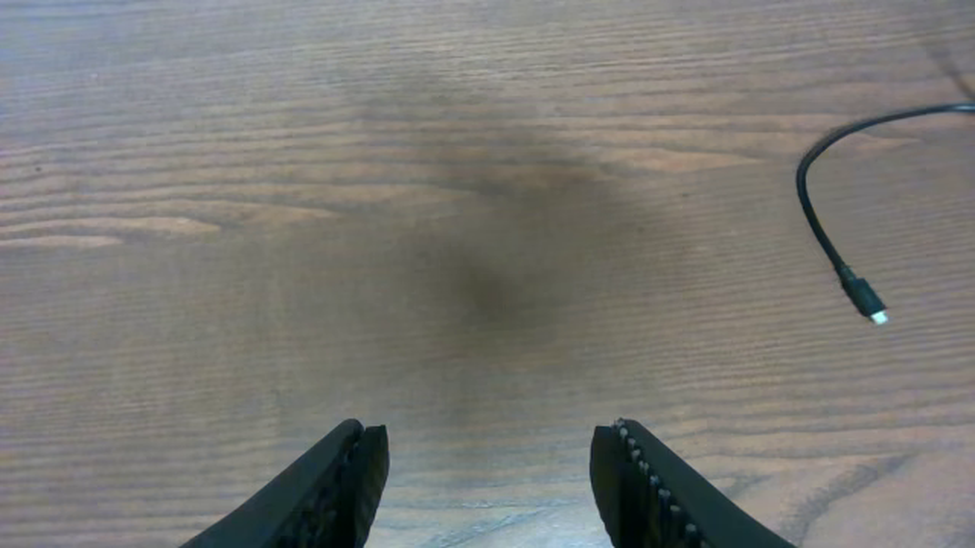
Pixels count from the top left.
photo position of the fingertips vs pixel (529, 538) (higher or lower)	higher
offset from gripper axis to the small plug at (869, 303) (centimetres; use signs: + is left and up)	-21.7, -6.6
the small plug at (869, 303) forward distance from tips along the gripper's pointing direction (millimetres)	175
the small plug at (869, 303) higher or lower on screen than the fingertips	higher
